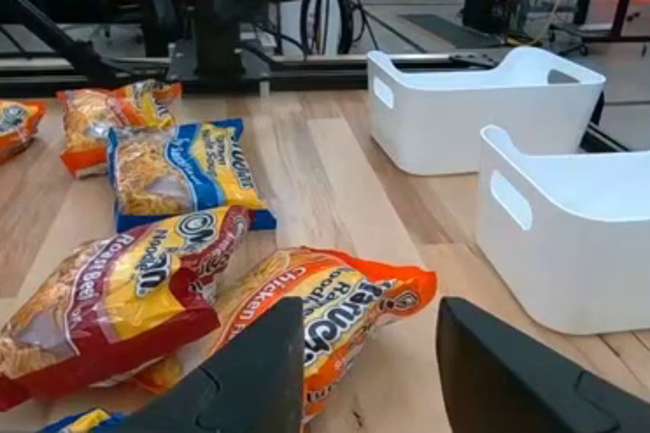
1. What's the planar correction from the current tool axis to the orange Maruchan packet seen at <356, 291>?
right by 0.7 cm; down by 6.6 cm
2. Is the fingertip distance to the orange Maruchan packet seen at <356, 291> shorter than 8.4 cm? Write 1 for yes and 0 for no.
0
